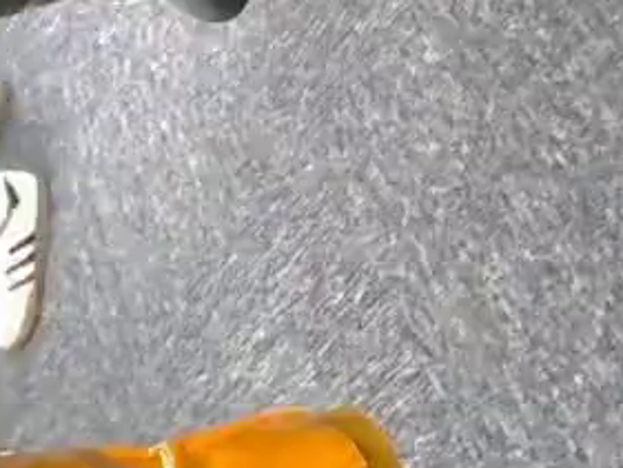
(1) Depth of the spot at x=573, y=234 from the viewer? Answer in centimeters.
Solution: ~72.0 cm.
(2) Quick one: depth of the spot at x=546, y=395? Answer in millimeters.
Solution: ~726 mm.
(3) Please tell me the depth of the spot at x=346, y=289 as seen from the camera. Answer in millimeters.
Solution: ~904 mm.
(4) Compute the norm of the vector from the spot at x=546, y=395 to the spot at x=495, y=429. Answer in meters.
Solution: ~0.056 m.
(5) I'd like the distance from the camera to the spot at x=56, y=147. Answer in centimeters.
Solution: ~141.6 cm.
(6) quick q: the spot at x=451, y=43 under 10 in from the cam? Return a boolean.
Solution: False
